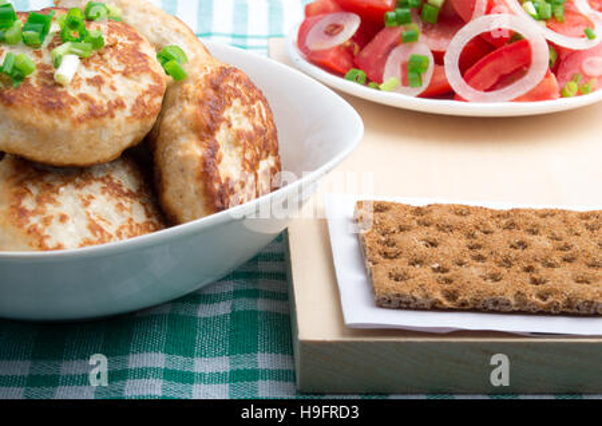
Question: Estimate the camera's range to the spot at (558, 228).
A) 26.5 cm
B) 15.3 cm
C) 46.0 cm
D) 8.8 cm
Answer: C

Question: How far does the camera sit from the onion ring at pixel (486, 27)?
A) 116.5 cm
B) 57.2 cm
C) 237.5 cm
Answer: B

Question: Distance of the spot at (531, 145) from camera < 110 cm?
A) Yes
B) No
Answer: A

